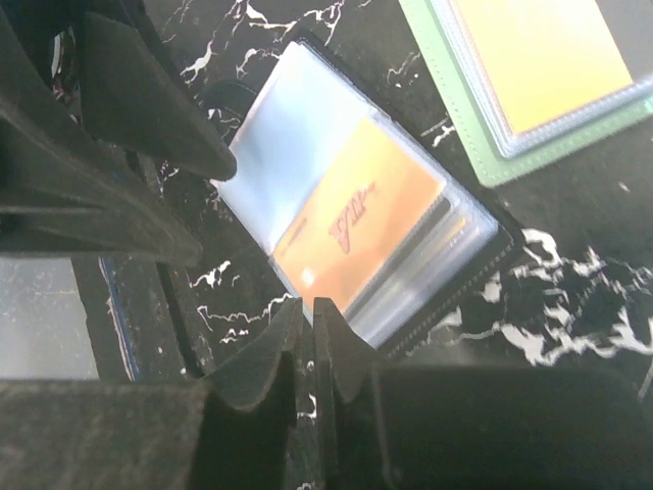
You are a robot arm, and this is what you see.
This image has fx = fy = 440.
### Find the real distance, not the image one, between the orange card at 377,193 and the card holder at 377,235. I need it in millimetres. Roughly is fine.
18 mm.

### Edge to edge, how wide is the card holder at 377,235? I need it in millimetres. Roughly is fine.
95 mm.

